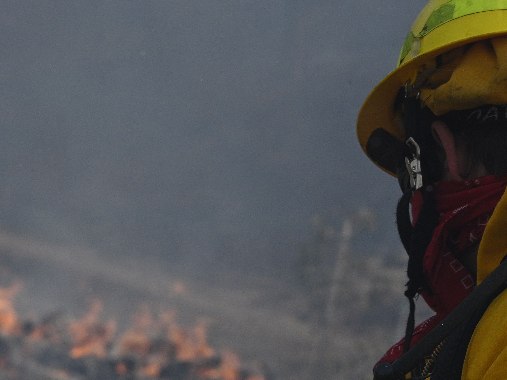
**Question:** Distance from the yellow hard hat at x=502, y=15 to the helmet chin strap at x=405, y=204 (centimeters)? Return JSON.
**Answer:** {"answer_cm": 19.5}

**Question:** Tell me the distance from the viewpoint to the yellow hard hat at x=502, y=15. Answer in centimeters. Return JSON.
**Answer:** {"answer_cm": 81.6}

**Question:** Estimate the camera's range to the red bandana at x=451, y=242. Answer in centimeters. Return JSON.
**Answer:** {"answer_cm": 76.4}

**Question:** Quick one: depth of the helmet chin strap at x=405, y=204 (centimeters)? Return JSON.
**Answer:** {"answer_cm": 86.3}

